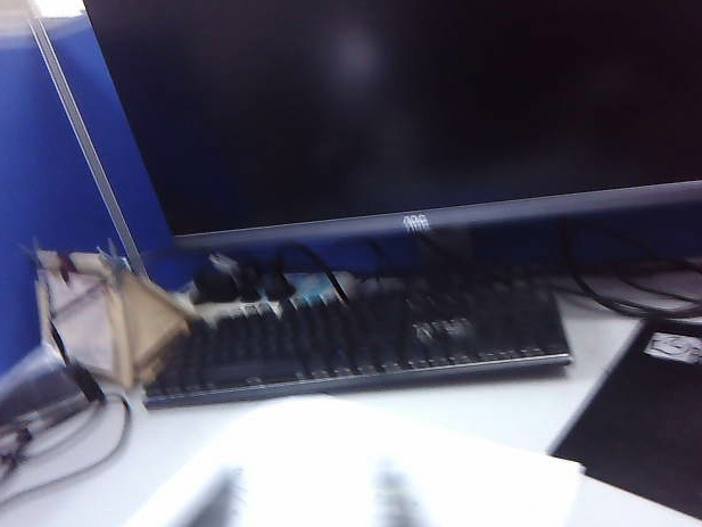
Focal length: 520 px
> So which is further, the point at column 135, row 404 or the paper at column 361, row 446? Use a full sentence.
Of the point at column 135, row 404 and the paper at column 361, row 446, the more remote from the camera is the point at column 135, row 404.
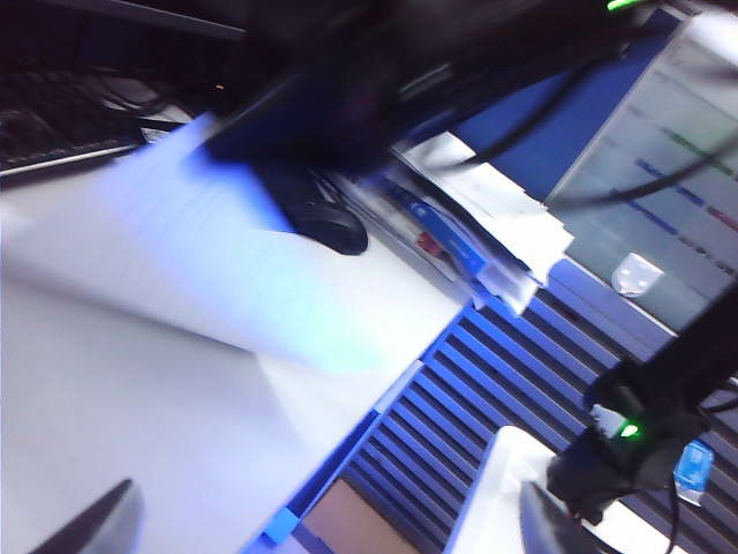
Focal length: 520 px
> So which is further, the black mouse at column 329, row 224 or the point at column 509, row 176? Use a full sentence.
Of the black mouse at column 329, row 224 and the point at column 509, row 176, the more remote from the camera is the point at column 509, row 176.
